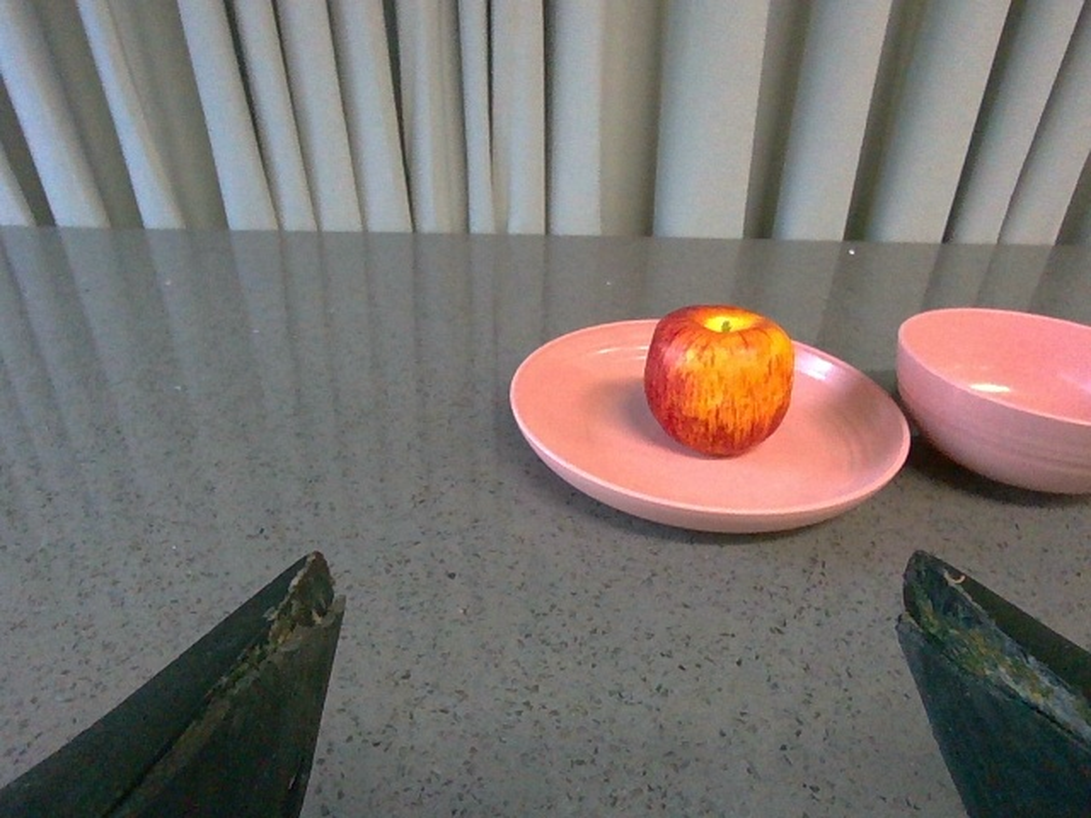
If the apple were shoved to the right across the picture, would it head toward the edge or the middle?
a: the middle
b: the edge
b
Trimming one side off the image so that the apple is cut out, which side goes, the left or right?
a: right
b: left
a
